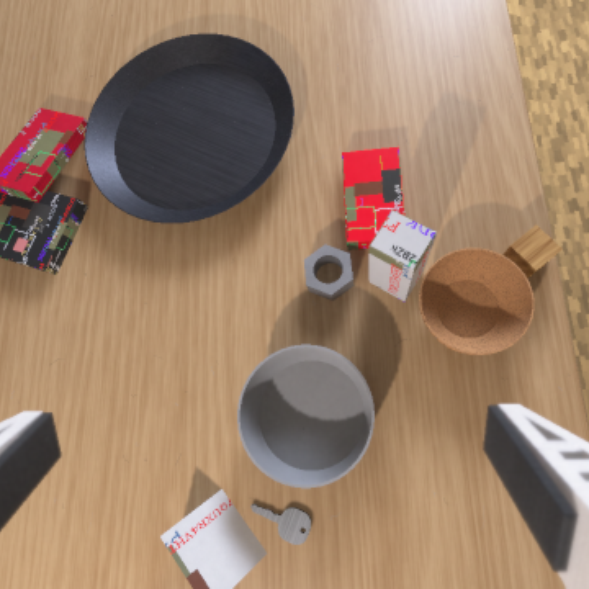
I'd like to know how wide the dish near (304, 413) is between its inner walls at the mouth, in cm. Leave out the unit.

9.5

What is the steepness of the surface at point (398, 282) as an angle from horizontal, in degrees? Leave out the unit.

90

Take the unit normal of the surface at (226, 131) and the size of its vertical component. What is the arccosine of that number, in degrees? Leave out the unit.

0

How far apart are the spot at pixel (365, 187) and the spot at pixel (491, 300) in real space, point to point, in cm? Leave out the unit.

14.0

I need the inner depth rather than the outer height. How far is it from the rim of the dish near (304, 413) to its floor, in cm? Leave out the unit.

3.5

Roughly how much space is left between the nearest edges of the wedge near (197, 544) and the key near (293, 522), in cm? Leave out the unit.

1.0

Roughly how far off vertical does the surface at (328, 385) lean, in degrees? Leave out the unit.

90

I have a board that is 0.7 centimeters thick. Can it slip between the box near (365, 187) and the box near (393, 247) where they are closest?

nope

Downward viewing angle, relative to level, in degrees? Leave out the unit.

72

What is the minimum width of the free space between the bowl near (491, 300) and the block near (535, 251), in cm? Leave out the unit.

1.1

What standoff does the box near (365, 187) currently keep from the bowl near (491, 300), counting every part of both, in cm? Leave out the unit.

3.4

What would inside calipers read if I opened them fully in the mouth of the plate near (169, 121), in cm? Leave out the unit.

20.4

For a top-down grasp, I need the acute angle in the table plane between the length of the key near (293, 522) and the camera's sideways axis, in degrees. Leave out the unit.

22

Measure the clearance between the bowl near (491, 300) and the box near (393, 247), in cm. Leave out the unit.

0.4

